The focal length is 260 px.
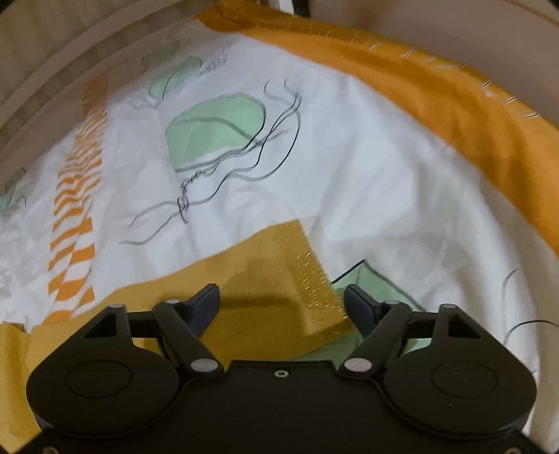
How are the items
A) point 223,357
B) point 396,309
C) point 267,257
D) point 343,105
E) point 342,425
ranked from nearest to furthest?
point 342,425
point 396,309
point 223,357
point 267,257
point 343,105

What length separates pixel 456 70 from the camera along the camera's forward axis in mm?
211

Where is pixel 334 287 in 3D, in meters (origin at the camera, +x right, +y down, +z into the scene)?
(0.031, 0.035, 0.154)

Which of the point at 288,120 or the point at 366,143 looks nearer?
the point at 366,143

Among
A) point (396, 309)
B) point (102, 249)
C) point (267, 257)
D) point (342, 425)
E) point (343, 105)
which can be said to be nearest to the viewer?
point (342, 425)

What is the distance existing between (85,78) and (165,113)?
0.661 meters

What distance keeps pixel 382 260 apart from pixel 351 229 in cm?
3.0

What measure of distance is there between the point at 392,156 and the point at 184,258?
0.184 meters

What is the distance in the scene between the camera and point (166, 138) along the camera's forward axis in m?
0.289

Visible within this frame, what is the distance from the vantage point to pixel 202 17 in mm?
576

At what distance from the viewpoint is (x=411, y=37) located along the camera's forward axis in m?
0.305

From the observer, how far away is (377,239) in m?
0.164

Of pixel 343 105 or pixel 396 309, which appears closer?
pixel 396 309

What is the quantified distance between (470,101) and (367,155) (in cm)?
11.6

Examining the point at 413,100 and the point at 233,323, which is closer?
the point at 233,323

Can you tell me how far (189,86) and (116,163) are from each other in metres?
0.169

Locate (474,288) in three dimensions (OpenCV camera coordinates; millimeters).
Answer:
(116, 36, 123)

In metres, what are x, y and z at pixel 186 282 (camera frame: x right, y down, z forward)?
(-0.068, 0.038, 0.172)

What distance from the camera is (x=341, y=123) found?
0.224m

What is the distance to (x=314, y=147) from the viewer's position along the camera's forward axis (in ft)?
0.707

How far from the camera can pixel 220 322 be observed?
149 millimetres

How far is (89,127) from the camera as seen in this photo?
415 mm

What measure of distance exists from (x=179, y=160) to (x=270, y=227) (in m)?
0.139
